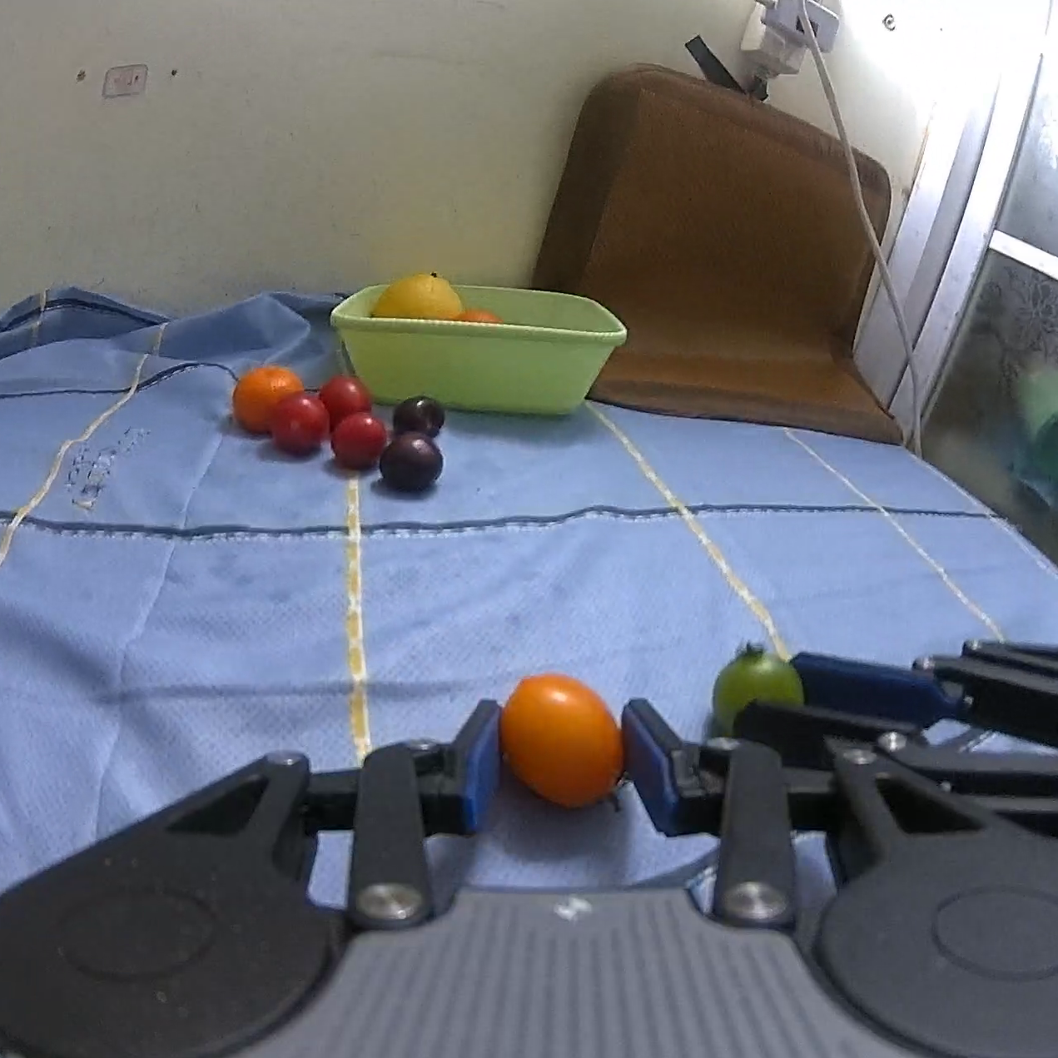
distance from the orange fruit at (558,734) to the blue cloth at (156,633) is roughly 5 in
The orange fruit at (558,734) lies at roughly 6 in from the camera.
